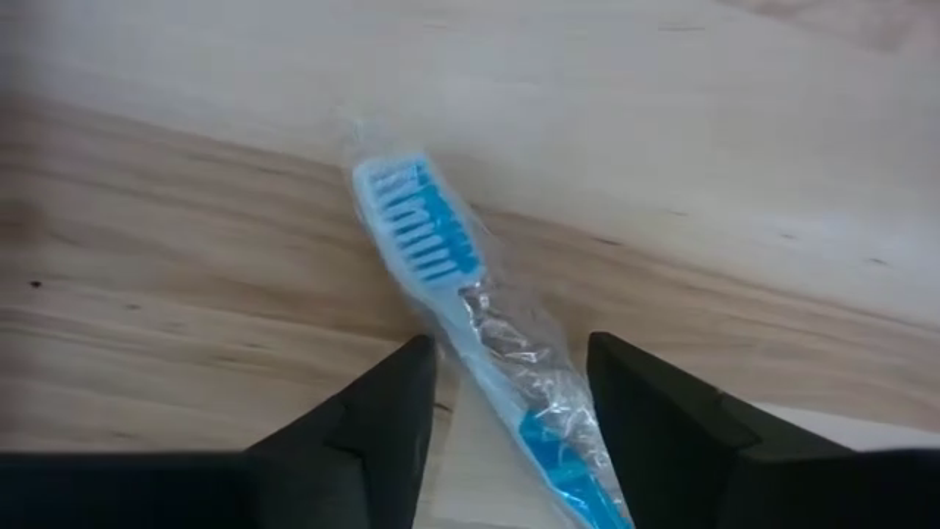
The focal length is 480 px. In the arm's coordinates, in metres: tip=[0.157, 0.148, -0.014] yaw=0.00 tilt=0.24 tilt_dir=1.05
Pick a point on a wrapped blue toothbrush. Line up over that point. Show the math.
Wrapped blue toothbrush: pixel (469, 318)
Where the gripper would land: (516, 351)
Offset right in the picture: about -0.012 m
Offset up in the picture: about 0.010 m
Picture right, in the arm's axes = (cos(yaw), sin(yaw)) = (cos(0.00), sin(0.00)) = (1.000, 0.000)
Picture up, in the arm's axes = (-sin(yaw), cos(yaw)) = (0.000, 1.000)
Move = offset right * picture right + offset up * picture up = -0.012 * (1.000, 0.000) + 0.010 * (0.000, 1.000) = (-0.012, 0.010) m
Goal = tip + move = (0.157, 0.148) + (-0.012, 0.010) = (0.145, 0.158) m
Length of the move = sqrt((-0.012)^2 + 0.010^2) = 0.016 m
Lined up already (within 0.02 m)? 0.016 < 0.02, so yes
